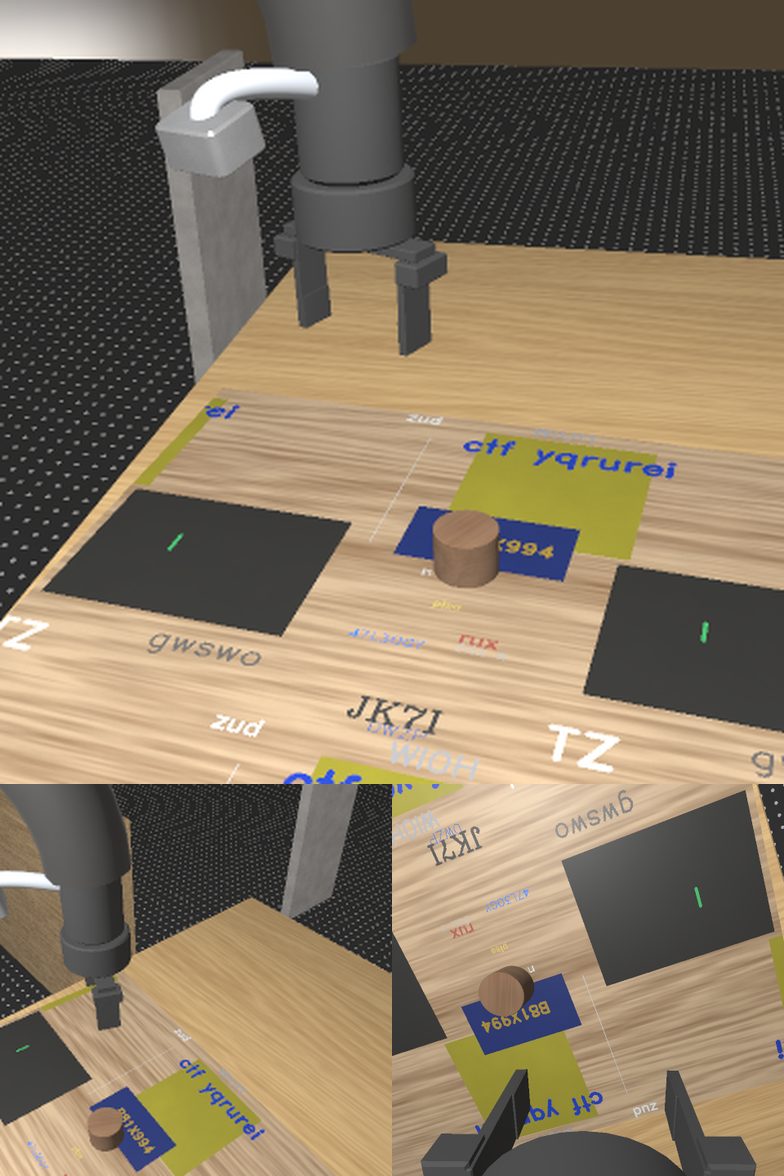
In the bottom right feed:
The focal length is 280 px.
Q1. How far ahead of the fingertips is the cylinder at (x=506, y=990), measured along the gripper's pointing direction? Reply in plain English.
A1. Along where the gripper points, the separation between its tips and the cylinder at (x=506, y=990) is 9.0cm.

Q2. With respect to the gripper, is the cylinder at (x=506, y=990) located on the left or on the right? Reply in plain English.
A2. With respect to the fingers, the cylinder at (x=506, y=990) is located on the left.

